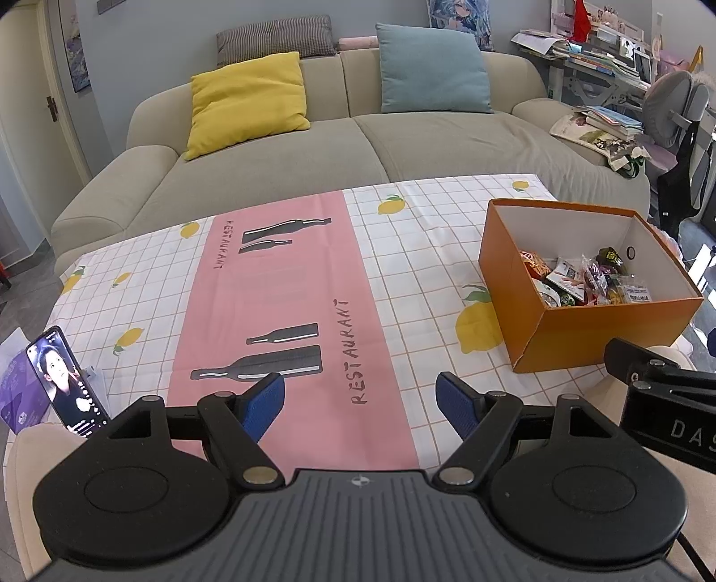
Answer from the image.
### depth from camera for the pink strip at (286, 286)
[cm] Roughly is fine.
50

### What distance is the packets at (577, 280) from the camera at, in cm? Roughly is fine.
42

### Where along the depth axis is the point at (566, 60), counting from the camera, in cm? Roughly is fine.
102

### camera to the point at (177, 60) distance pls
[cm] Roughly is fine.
105

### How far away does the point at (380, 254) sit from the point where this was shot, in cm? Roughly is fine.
54

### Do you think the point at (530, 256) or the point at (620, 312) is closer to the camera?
point at (620, 312)

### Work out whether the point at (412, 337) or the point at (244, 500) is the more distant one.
point at (412, 337)

